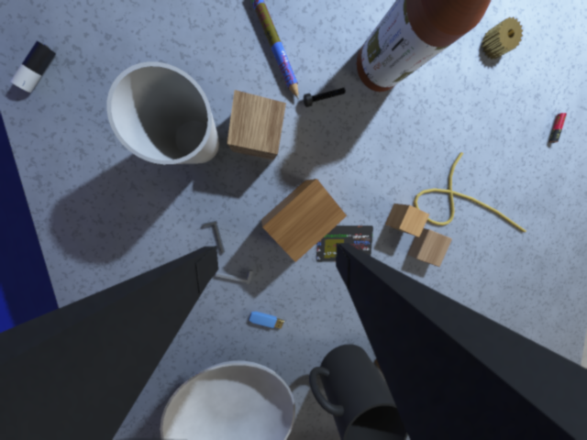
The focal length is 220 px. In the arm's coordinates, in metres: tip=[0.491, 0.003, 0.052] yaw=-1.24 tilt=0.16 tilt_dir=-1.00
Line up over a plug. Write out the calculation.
Plug: at (266, 320)
Spot straight below the gripper: (269, 229)
Gap right in the picture ≈ -0.007 m
Gap up in the picture ≈ -0.143 m
Picture right, in the arm's axes = (cos(yaw), sin(yaw)) = (cos(-1.24), sin(-1.24)) = (0.325, -0.946)
Picture up, in the arm's axes = (-sin(yaw), cos(yaw)) = (0.946, 0.325)
Move = gap right * picture right + gap up * picture up = -0.007 * (0.325, -0.946) + (-0.143) * (0.946, 0.325) = (-0.138, -0.040) m
Target = tip + move = (0.491, 0.003) + (-0.138, -0.040) = (0.353, -0.037) m
Distance to move = sqrt((-0.138)^2 + (-0.040)^2) = 0.144 m
Lined up before moving (within 0.02 m)? 0.144 >= 0.02, so no
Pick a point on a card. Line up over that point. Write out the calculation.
Card: at (344, 235)
Spot straight below the gripper: (269, 229)
Gap right in the picture ≈ 0.112 m
Gap up in the picture ≈ -0.026 m
Picture right, in the arm's axes = (cos(yaw), sin(yaw)) = (cos(-1.24), sin(-1.24)) = (0.325, -0.946)
Picture up, in the arm's axes = (-sin(yaw), cos(yaw)) = (0.946, 0.325)
Move = gap right * picture right + gap up * picture up = 0.112 * (0.325, -0.946) + (-0.026) * (0.946, 0.325) = (0.012, -0.114) m
Target = tip + move = (0.491, 0.003) + (0.012, -0.114) = (0.503, -0.111) m
Distance to move = sqrt(0.012^2 + (-0.114)^2) = 0.115 m
Lined up before moving (within 0.02 m)? 0.115 >= 0.02, so no
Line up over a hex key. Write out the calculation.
Hex key: at (216, 233)
Spot straight below the gripper: (269, 229)
Gap right in the picture ≈ -0.067 m
Gap up in the picture ≈ -0.012 m
Picture right, in the arm's axes = (cos(yaw), sin(yaw)) = (cos(-1.24), sin(-1.24)) = (0.325, -0.946)
Picture up, in the arm's axes = (-sin(yaw), cos(yaw)) = (0.946, 0.325)
Move = gap right * picture right + gap up * picture up = -0.067 * (0.325, -0.946) + (-0.012) * (0.946, 0.325) = (-0.033, 0.059) m
Target = tip + move = (0.491, 0.003) + (-0.033, 0.059) = (0.458, 0.062) m
Distance to move = sqrt((-0.033)^2 + 0.059^2) = 0.068 m
Lined up before moving (within 0.02 m)? 0.068 >= 0.02, so no
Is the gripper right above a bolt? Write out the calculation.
Bolt: at (321, 96)
Spot straight below the gripper: (269, 229)
Gap right in the picture ≈ 0.073 m
Gap up in the picture ≈ 0.158 m
Picture right, in the arm's axes = (cos(yaw), sin(yaw)) = (cos(-1.24), sin(-1.24)) = (0.325, -0.946)
Picture up, in the arm's axes = (-sin(yaw), cos(yaw)) = (0.946, 0.325)
Move = gap right * picture right + gap up * picture up = 0.073 * (0.325, -0.946) + 0.158 * (0.946, 0.325) = (0.173, -0.018) m
Target = tip + move = (0.491, 0.003) + (0.173, -0.018) = (0.664, -0.015) m
Distance to move = sqrt(0.173^2 + (-0.018)^2) = 0.174 m
Lined up (within 0.02 m)? 0.174 >= 0.02, so no
